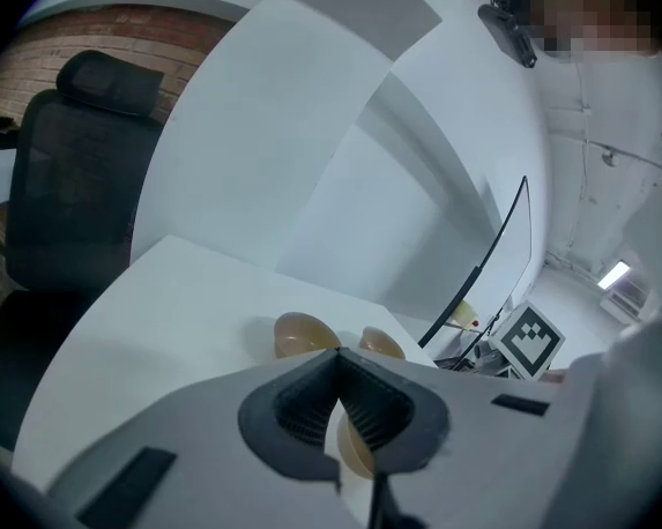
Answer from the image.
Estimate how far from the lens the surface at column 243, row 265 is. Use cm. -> roughly 43 centimeters
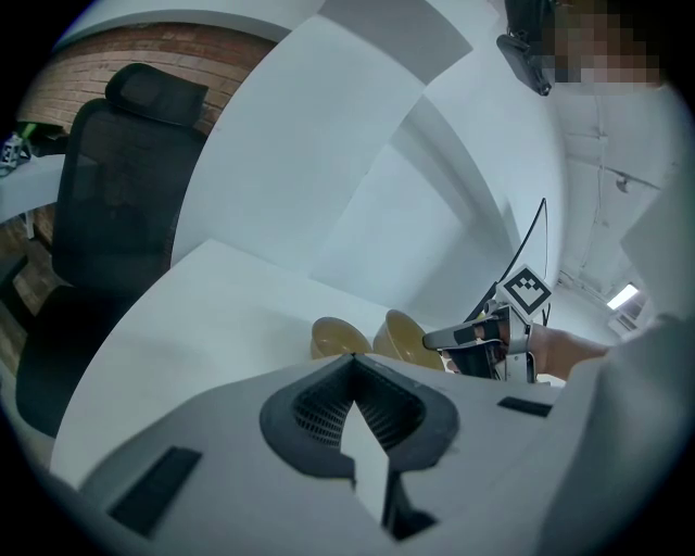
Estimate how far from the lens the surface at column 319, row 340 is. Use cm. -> roughly 27 centimeters
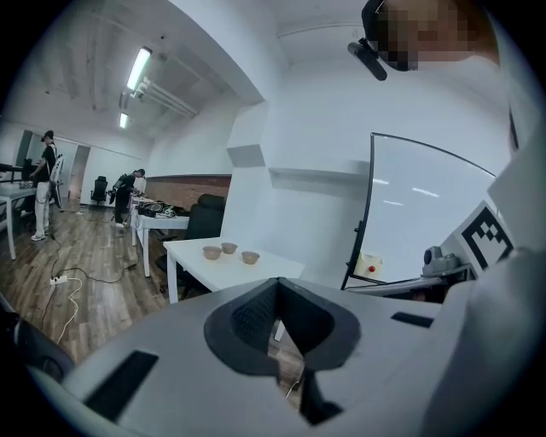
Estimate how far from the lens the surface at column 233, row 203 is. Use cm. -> roughly 123 centimeters
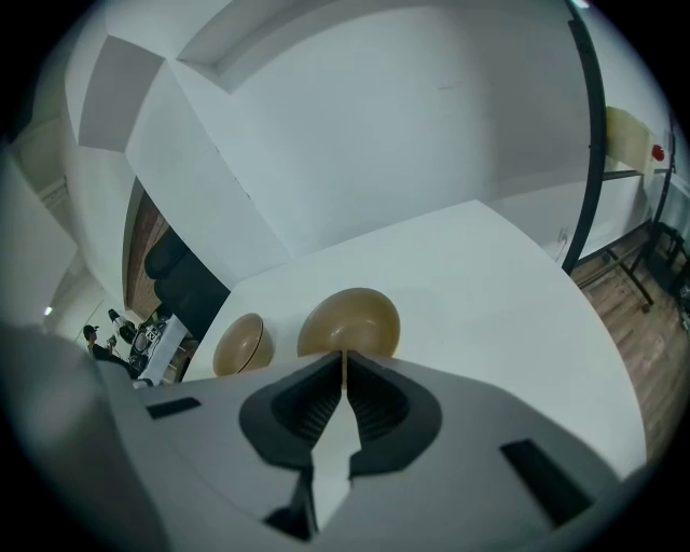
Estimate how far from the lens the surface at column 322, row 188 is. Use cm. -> roughly 48 centimeters
